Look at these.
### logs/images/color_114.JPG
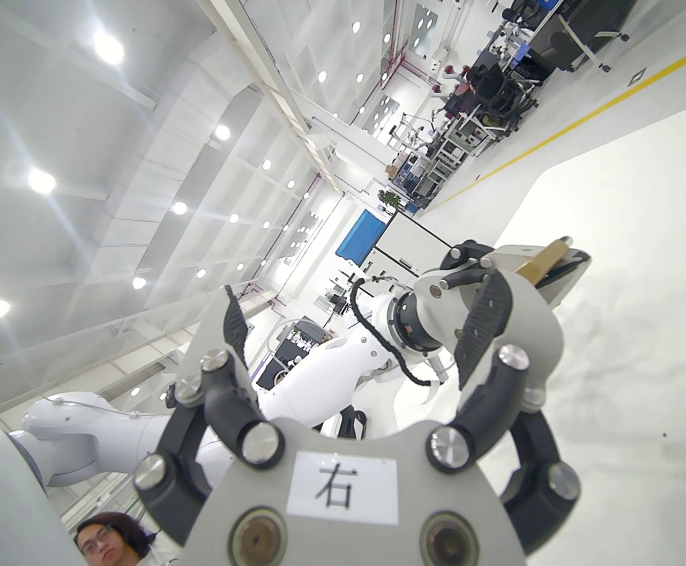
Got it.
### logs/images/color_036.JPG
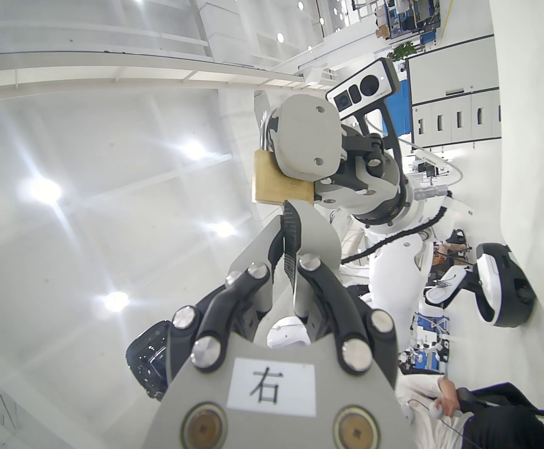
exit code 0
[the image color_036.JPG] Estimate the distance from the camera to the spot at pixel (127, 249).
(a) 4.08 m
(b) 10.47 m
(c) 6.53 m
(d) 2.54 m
d
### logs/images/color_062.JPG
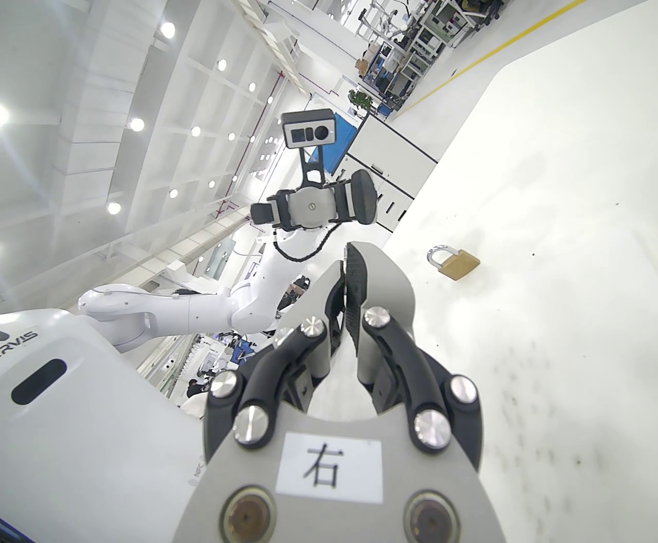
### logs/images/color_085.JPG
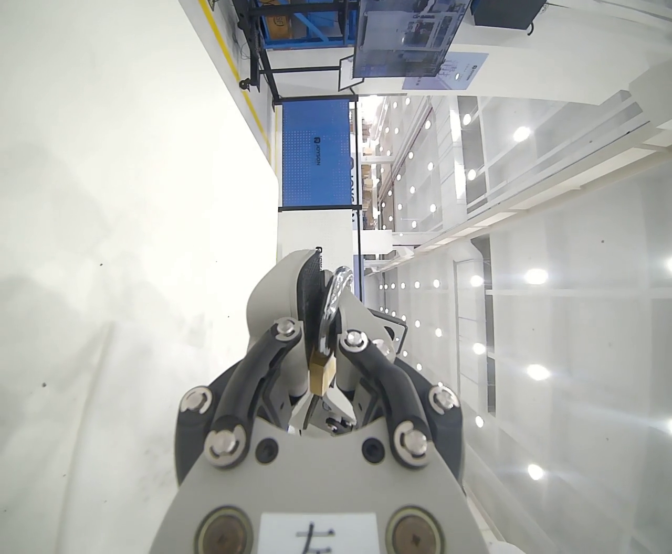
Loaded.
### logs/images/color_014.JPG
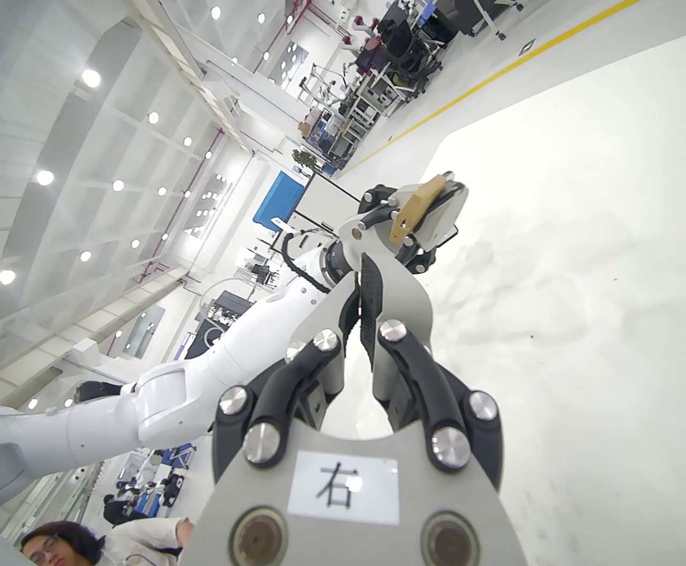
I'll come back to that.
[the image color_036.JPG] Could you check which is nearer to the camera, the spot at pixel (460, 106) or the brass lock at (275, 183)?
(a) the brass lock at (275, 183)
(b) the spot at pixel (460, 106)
a
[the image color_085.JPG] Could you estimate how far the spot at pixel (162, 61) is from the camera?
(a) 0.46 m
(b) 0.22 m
b
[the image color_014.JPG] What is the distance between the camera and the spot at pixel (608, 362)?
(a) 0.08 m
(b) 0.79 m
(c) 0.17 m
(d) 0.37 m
c
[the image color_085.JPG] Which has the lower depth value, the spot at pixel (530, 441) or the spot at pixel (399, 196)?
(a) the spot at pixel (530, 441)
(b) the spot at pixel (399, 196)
a
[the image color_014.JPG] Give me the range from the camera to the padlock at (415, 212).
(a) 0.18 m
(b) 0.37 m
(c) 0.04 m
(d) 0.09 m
a
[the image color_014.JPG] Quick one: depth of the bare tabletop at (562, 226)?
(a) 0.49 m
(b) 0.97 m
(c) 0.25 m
c
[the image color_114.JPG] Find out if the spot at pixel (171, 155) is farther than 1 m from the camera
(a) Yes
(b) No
a
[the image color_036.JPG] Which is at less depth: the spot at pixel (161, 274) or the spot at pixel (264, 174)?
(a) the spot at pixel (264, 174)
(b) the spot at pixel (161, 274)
a
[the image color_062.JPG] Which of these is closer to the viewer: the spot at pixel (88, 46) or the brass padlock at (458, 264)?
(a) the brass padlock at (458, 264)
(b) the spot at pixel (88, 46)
a
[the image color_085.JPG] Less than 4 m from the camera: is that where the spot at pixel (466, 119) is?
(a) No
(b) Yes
a
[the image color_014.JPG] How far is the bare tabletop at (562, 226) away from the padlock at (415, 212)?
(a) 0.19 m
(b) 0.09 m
a
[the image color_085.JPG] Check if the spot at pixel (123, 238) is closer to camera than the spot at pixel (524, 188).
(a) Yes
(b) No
a
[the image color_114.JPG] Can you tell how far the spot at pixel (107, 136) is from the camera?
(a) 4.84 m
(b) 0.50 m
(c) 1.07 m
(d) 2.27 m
d
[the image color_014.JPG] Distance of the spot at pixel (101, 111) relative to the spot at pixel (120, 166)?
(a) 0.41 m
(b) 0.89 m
b
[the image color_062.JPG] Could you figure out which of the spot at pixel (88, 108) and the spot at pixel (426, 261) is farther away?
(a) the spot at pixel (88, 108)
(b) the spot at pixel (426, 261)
a
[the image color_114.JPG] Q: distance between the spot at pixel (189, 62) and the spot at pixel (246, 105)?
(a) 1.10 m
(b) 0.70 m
a
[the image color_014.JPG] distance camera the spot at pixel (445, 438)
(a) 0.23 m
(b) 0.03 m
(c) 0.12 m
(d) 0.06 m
d
